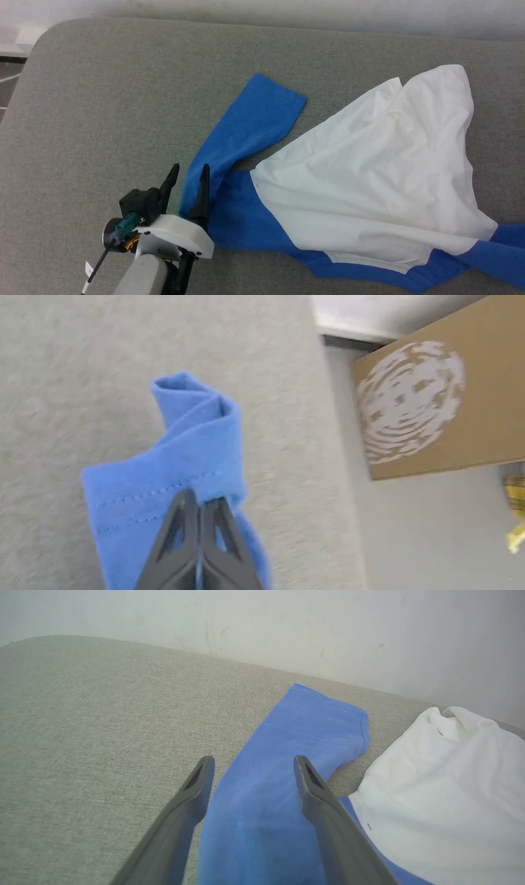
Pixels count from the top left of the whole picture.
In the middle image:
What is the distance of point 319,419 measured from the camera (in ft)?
0.83

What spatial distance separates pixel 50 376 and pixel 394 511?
75.3 centimetres

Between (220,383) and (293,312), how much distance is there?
0.316 ft

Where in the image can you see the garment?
[169, 476]

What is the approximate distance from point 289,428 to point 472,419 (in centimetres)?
50.3

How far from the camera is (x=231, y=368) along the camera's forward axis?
0.21 m

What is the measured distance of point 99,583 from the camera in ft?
0.46

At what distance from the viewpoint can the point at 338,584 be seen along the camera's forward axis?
0.753 feet

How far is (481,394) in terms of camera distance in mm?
622

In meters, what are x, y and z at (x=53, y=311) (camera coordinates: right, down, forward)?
(-0.090, -0.058, 0.157)

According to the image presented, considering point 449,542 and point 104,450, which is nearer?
point 104,450

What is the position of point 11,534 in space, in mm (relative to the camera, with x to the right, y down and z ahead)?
(-89, 33, 125)

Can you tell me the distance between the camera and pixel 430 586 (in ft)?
2.66

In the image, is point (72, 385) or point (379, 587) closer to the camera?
point (72, 385)

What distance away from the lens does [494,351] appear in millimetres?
603

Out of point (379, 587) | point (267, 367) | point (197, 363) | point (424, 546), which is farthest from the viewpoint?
point (424, 546)

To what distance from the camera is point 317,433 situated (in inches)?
9.81

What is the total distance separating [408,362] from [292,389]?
536 mm
